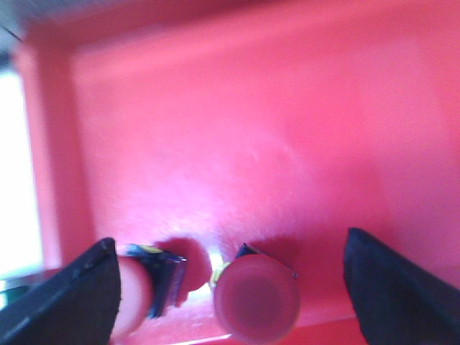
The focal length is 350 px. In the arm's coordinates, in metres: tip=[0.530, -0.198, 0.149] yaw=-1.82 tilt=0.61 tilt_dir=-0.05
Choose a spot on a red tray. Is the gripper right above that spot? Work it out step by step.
Red tray: at (219, 125)
Spot straight below the gripper: (250, 258)
Offset right in the image ≈ -0.026 m
Offset up in the image ≈ 0.090 m
Image right, in the arm's axes = (cos(yaw), sin(yaw)) = (cos(-1.82), sin(-1.82)) = (-0.247, -0.969)
Image up, in the arm's axes = (-sin(yaw), cos(yaw)) = (0.969, -0.247)
Move = offset right * image right + offset up * image up = -0.026 * (-0.247, -0.969) + 0.090 * (0.969, -0.247) = (0.094, 0.003) m
Goal = tip + move = (0.530, -0.198) + (0.094, 0.003) = (0.624, -0.195) m
Distance to move = sqrt(0.094^2 + 0.003^2) = 0.094 m
Lined up (within 0.02 m)? 0.094 >= 0.02, so no
